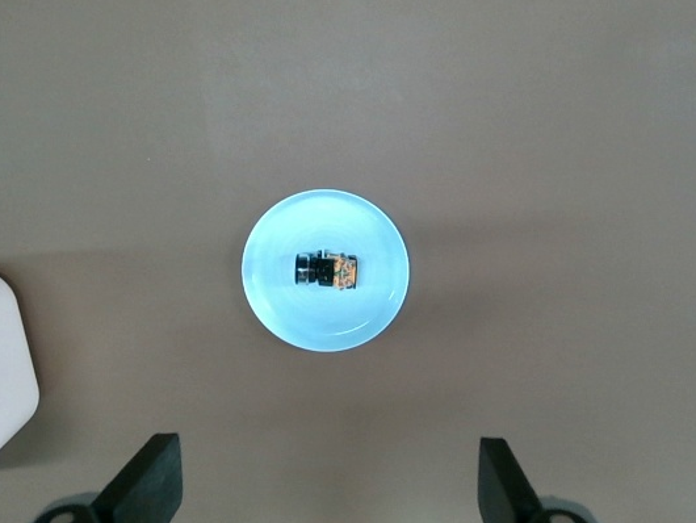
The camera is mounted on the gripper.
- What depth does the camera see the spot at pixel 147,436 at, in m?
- 0.628 m.
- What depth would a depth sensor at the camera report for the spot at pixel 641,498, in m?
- 0.640 m.
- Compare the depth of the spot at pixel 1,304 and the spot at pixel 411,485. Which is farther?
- The spot at pixel 411,485.
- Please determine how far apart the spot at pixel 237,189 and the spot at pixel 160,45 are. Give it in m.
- 0.165 m.
